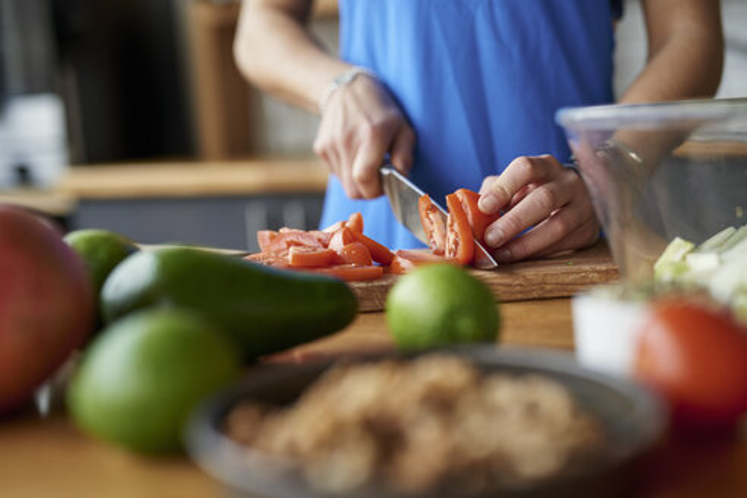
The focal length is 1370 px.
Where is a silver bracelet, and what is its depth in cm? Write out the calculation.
Position in the image: (343, 82)
Edge pixels: (319, 100), (368, 69)
Size in the image = √((368 − 319)² + (100 − 69)²) = 58 px
True size ≈ 5.0 cm
Depth = focal length × true size ÷ size in the image = 1370 × 5.0 ÷ 58 = 118.1 cm
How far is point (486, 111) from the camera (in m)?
1.22
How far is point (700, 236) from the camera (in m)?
0.89
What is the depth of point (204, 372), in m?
0.64
